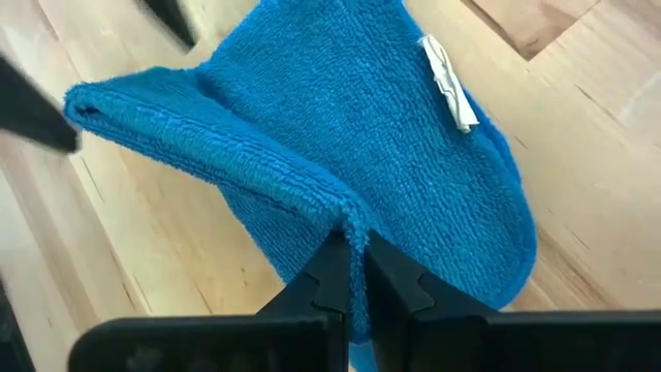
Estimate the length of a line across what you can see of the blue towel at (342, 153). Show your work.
Real span ≈ 15.5 cm
Opposite edges: (219, 45), (511, 301)
Span in the image = sqrt((511 - 219)^2 + (301 - 45)^2) = 388 px
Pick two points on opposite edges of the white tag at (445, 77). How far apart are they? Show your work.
Real span ≈ 3.8 cm
Opposite edges: (425, 35), (470, 130)
Span in the image = sqrt((470 - 425)^2 + (130 - 35)^2) = 105 px
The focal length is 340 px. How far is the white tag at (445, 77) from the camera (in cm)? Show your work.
Depth = focal length * real span / span in the image = 340 * 3.8 / 105 = 12.3 cm
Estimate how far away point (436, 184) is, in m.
0.116
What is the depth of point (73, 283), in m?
0.230
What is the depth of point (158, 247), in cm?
19.1
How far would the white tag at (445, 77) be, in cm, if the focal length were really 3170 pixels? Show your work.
Depth = focal length * real span / span in the image = 3170 * 3.8 / 105 = 114.7 cm
